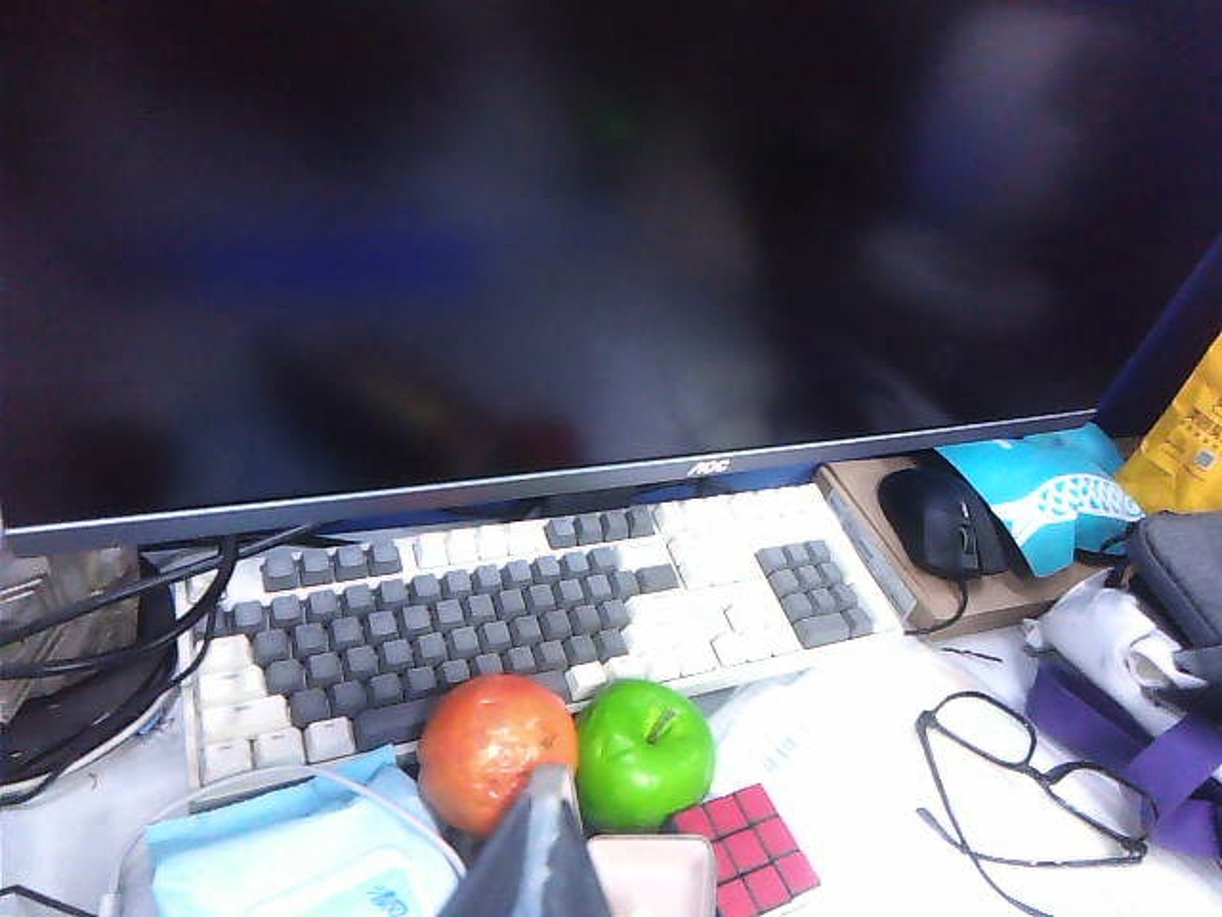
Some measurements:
Would you say the mouse at pixel column 946, row 522 is wider than 0.04 meters?
a. Yes b. No
a.
depth of the case at pixel column 659, row 881
a. 0.141 meters b. 0.086 meters c. 0.232 meters d. 0.382 meters
d.
What is the distance between the camera and the mouse at pixel column 946, row 522?
a. 0.308 meters b. 0.664 meters
b.
